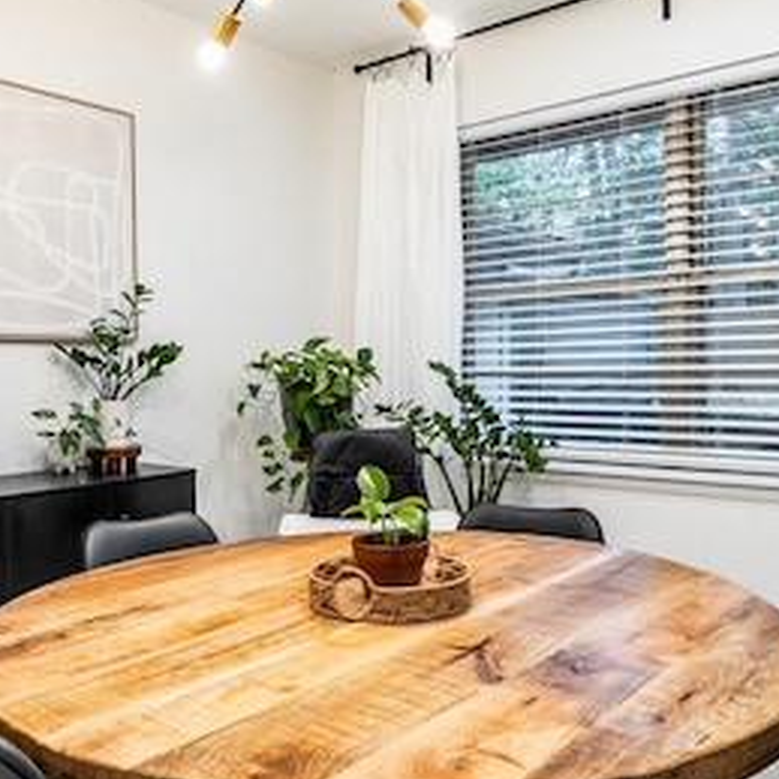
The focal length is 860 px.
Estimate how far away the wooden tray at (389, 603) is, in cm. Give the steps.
Edges: (308, 596), (473, 586)
True size ~ 28.4 cm
Size in the image = sqrt((473 - 308)**2 + (596 - 586)**2) = 165 px
Depth = focal length * true size / size in the image = 860 * 28.4 / 165 = 148.0 cm
